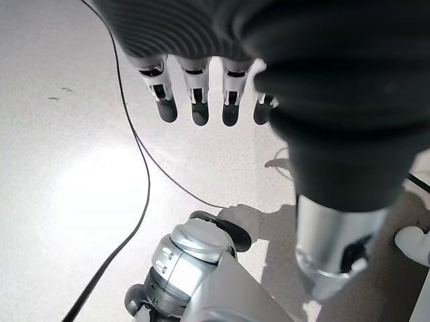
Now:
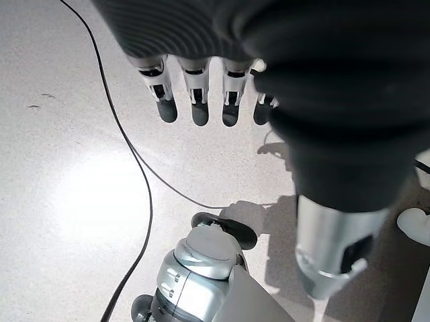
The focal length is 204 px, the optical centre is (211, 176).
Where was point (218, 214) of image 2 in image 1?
[215, 214]
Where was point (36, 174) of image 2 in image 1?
[48, 161]
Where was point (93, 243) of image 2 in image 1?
[93, 230]
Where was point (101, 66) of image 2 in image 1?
[118, 66]
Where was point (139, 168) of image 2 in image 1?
[143, 162]
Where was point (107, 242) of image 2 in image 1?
[107, 231]
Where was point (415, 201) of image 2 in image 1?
[415, 220]
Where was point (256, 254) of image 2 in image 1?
[251, 259]
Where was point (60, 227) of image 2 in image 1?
[65, 212]
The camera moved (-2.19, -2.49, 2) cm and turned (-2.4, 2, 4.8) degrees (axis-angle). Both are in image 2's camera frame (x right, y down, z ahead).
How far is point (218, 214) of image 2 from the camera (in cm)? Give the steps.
Same point in image 1: (215, 214)
Lens distortion: small
Corrected for the turn = (215, 214) rotated by (2.4, -2, -4.8) degrees = (211, 205)
Disparity in y = 205 - 214 = -9 px, too small to triangulate
Estimated depth ~ 61.7 cm
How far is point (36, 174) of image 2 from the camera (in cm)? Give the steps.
Same point in image 1: (48, 161)
Lens distortion: small
Corrected for the turn = (48, 161) rotated by (2.4, -2, -4.8) degrees = (34, 166)
Disparity in y = 166 - 174 = -8 px, too small to triangulate
Estimated depth ~ 57.7 cm
